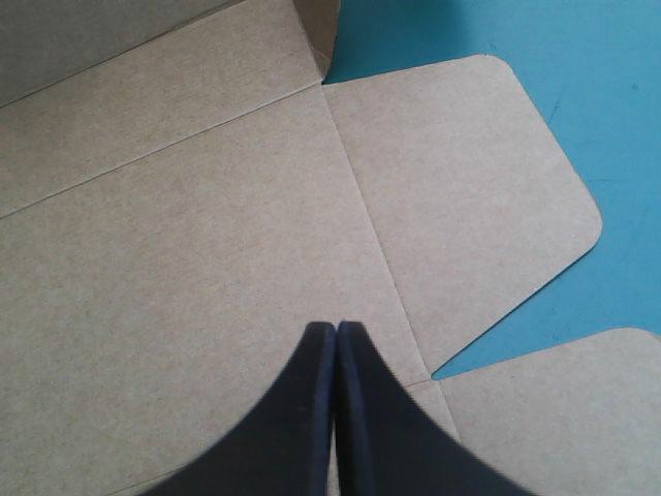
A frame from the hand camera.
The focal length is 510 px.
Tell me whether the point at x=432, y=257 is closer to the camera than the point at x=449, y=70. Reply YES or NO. YES
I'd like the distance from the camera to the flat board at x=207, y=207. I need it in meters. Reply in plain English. The distance between the lens and the flat board at x=207, y=207 is 0.297 meters.
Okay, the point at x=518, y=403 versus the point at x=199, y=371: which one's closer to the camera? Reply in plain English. Of the point at x=518, y=403 and the point at x=199, y=371, the one in front from the camera's view is the point at x=518, y=403.
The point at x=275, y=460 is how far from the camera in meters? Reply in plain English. The point at x=275, y=460 sits 0.067 meters from the camera.
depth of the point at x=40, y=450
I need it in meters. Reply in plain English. Along the camera's viewing axis, the point at x=40, y=450 is 0.260 meters out.
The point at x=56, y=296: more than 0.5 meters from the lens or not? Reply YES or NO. NO
